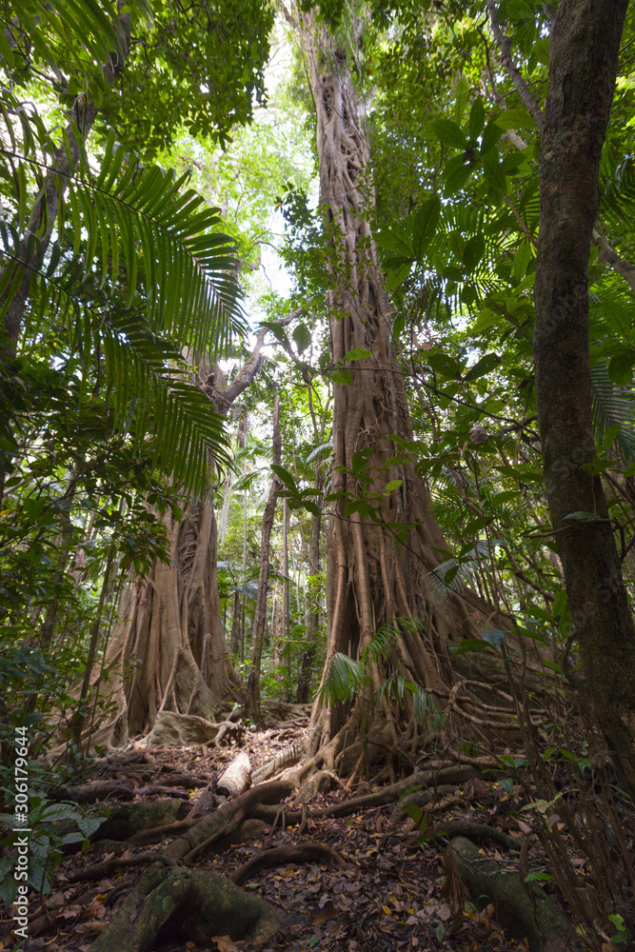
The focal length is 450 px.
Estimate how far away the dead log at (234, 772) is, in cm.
317.2
